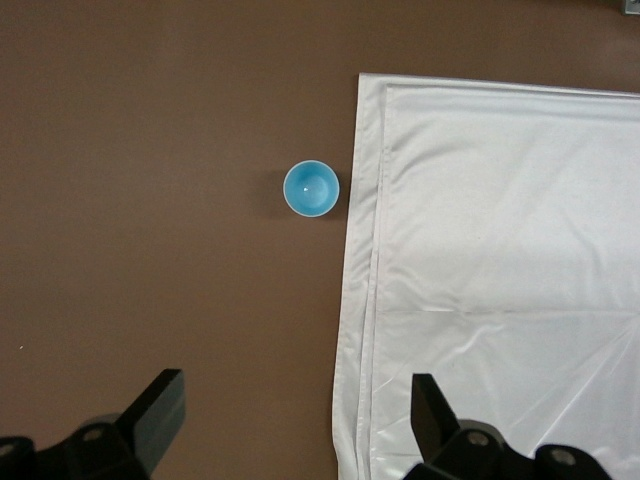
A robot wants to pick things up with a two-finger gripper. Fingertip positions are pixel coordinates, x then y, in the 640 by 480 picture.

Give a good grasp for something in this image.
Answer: [[282, 195], [340, 183]]

